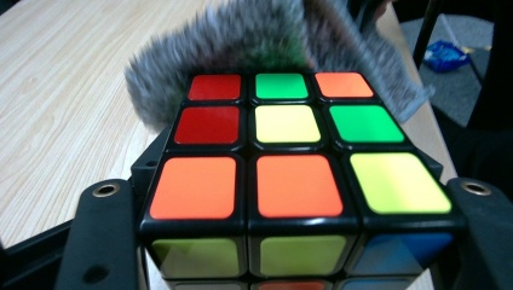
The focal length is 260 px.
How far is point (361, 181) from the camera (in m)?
0.066
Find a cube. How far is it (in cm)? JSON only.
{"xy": [290, 157], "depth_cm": 7.2}
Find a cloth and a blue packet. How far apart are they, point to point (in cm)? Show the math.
Cloth: at (242, 41), depth ≈ 10.1 cm
Blue packet: at (445, 54), depth ≈ 119.2 cm
Difference across the image ≈ 94.9 cm
Depth difference = 119.2 - 10.1 = 109.1 cm
Straight-line distance = √(difference across the image² + depth difference²) = √(94.9² + 109.1²) = 144.6 cm
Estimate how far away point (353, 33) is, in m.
0.106
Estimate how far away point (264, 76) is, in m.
0.101
